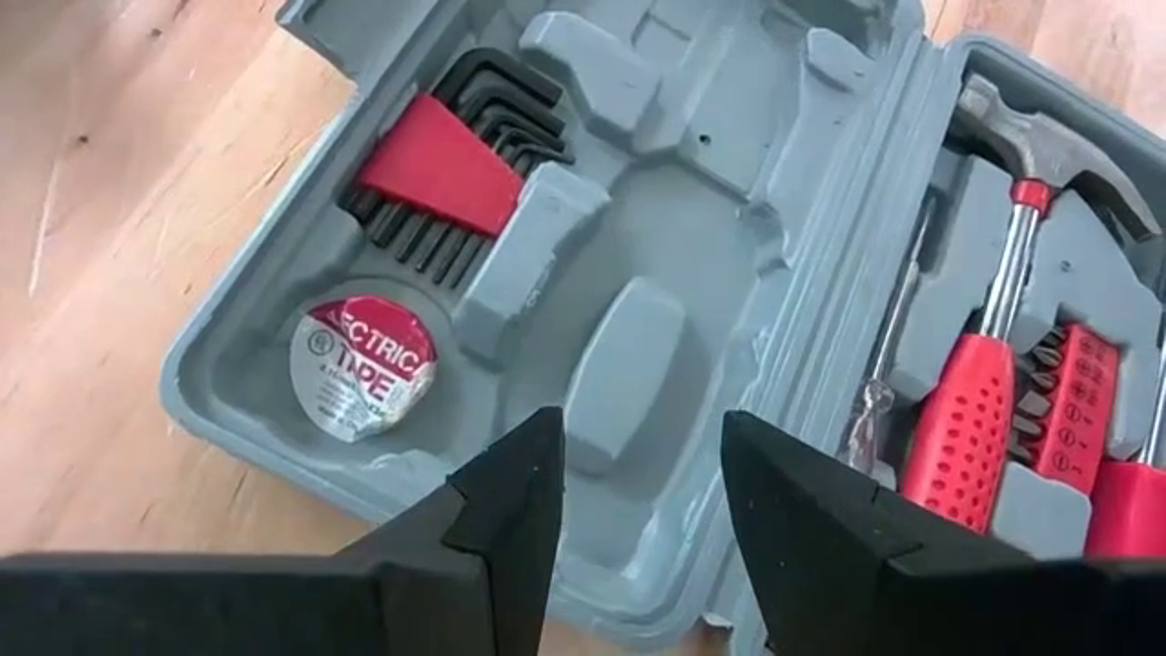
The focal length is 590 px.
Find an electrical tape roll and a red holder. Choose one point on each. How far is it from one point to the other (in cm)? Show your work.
Electrical tape roll: at (370, 365), depth: about 13.9 cm
Red holder: at (443, 164), depth: about 14.6 cm
Gap across the image: about 5.2 cm
Depth gap = 14.6 - 13.9 = 0.7 cm
Total distance = sqrt(gap across the image^2 + depth gap^2) = sqrt(5.2^2 + 0.7^2) = 5.2 cm
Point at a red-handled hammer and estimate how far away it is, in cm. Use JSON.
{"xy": [1001, 299], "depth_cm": 16.8}
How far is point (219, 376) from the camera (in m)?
0.131
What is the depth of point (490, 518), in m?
0.066
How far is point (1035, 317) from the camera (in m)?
0.170
